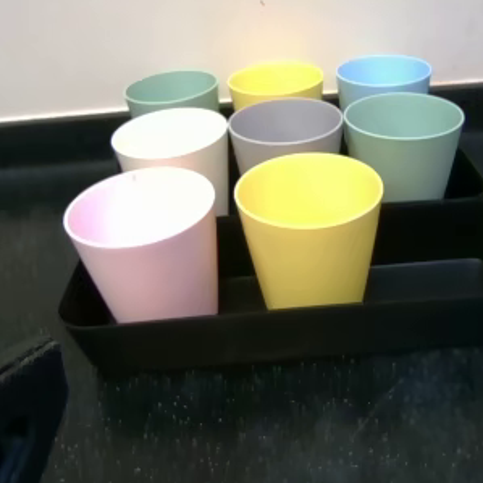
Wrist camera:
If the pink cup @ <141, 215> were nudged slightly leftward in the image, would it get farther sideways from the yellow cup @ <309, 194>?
yes
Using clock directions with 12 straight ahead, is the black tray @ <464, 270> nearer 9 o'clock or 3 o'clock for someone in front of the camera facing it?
9 o'clock
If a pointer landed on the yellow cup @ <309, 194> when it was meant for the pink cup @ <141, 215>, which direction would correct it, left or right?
left
